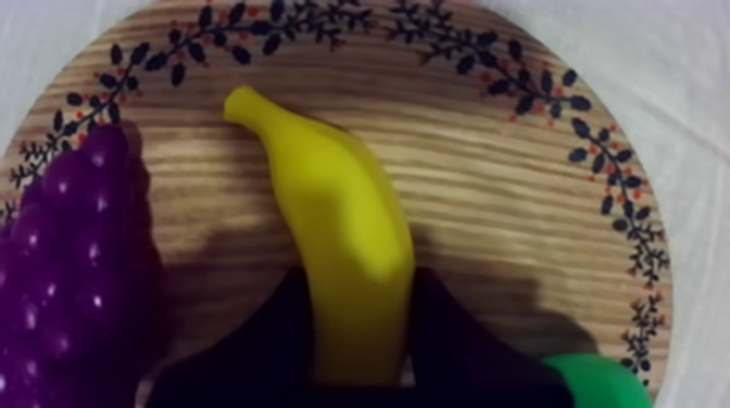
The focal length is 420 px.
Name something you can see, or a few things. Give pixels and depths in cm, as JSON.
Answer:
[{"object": "board", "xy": [490, 163], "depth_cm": 13.7}, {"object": "grapes", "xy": [65, 283], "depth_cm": 9.2}, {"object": "banana", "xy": [337, 239], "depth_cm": 11.4}]

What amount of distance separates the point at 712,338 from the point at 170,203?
10.39 inches

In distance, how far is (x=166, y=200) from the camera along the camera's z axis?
0.428ft

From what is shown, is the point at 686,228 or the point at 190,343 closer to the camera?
the point at 190,343

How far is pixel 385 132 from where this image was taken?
134 mm

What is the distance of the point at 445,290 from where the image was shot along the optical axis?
0.373ft

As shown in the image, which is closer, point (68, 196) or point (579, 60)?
point (68, 196)

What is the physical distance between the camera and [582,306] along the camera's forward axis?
0.479ft

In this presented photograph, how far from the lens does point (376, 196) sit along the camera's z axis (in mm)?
117

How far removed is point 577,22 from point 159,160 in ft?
0.536

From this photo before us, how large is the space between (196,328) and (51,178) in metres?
0.073

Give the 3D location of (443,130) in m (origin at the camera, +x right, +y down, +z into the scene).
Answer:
(0.021, -0.024, 0.134)

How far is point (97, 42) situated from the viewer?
116 millimetres

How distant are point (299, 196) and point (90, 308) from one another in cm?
7.0

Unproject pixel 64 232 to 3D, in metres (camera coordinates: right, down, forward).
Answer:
(-0.087, 0.008, 0.093)

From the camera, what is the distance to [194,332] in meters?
0.137

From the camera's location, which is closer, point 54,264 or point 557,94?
point 54,264

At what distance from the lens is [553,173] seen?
0.138m
